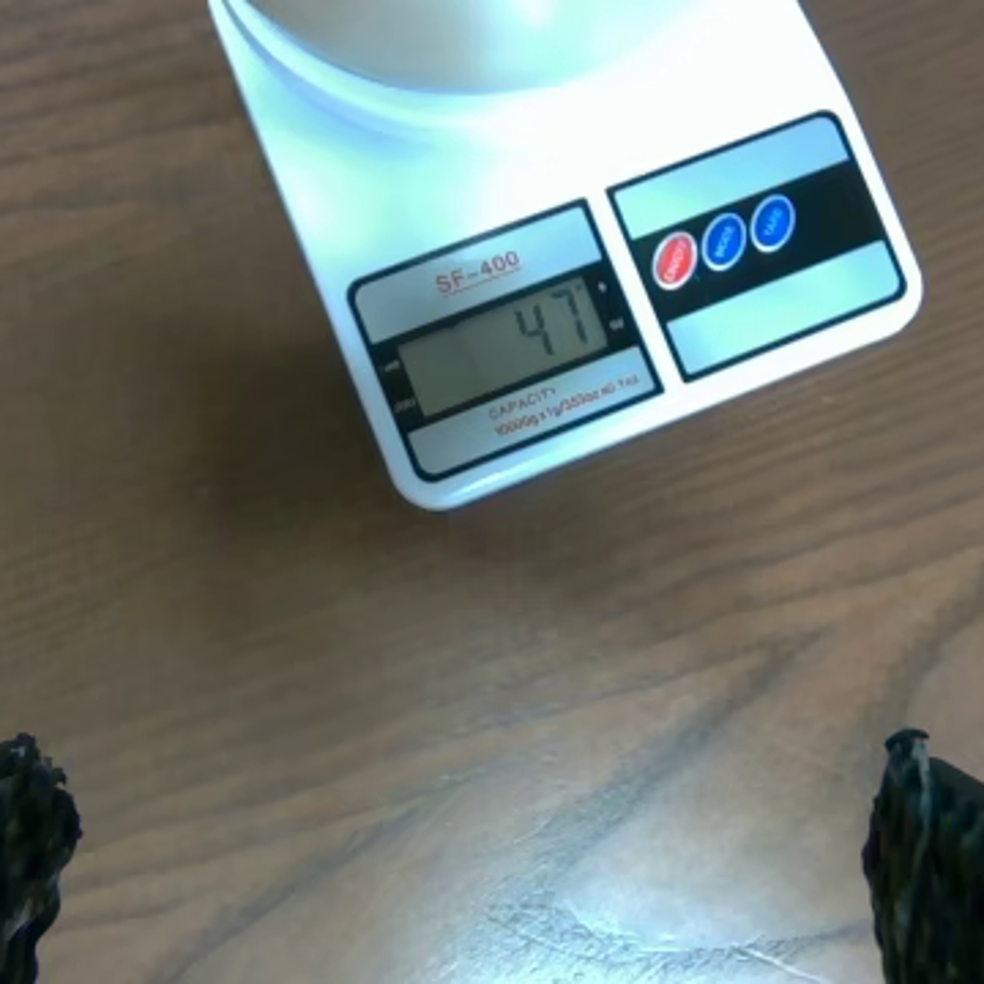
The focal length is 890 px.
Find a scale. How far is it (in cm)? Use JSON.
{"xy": [608, 244], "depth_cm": 23.2}
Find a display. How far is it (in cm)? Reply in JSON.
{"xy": [534, 332], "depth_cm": 22.8}
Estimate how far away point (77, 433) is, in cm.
23.3
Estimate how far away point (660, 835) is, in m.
0.222
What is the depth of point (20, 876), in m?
0.092
